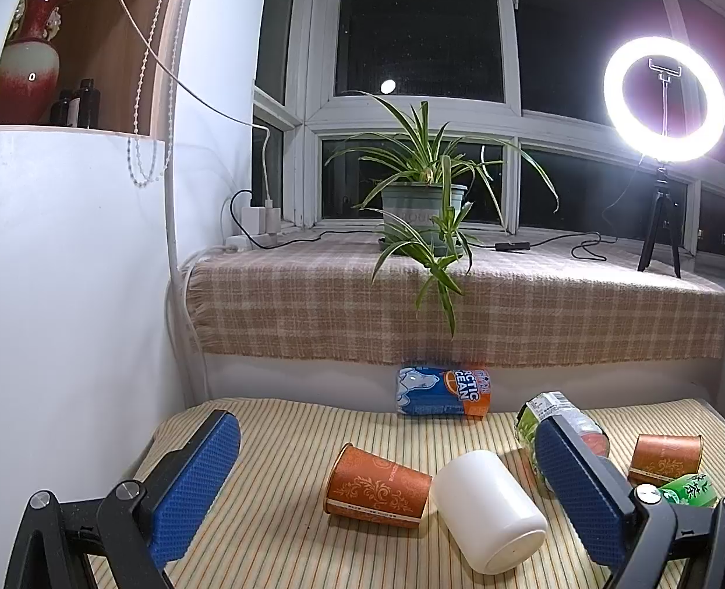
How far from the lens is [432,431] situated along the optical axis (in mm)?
428

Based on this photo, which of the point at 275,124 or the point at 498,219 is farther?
the point at 498,219

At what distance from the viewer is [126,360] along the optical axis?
1.274 ft

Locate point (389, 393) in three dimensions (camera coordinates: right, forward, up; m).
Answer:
(0.038, 0.490, -0.138)

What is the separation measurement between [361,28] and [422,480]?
1.350m

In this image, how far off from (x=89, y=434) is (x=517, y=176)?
1.296m

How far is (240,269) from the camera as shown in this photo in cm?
48.5

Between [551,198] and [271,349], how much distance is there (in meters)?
1.100

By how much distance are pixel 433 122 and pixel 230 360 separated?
971 millimetres

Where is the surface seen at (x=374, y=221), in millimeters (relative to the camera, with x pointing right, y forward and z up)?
(39, 1221, 253)

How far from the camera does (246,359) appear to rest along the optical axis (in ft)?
1.693

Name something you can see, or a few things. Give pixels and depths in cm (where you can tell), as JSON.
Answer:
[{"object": "ring light", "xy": [664, 98]}, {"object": "orange paper cup", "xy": [377, 486], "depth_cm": 27.0}, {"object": "white cup", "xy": [490, 510], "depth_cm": 22.3}, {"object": "potted plant", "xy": [423, 208]}]

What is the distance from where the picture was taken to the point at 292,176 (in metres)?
1.131

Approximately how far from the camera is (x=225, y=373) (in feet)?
1.721

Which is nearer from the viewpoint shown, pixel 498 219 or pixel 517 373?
pixel 517 373

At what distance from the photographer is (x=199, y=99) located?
49.3 cm

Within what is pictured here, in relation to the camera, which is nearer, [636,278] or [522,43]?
[636,278]

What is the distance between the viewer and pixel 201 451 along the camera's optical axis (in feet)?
0.278
